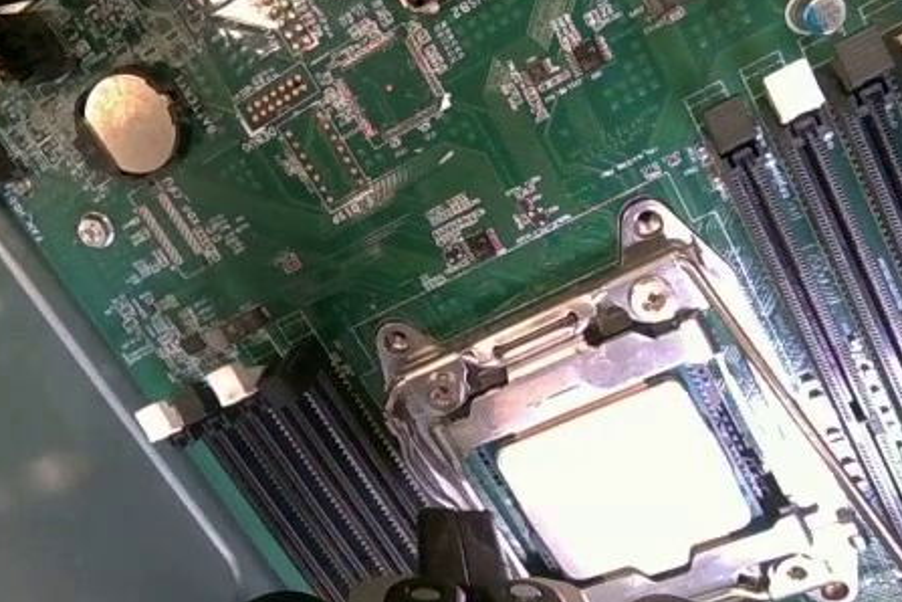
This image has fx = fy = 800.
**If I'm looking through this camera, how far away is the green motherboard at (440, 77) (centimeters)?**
14.9

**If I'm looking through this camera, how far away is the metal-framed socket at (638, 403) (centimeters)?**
15.7

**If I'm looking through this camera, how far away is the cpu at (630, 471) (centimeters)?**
16.3

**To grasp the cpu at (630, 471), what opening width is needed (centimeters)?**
4.2

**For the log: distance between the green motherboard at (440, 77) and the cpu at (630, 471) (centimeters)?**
8.8

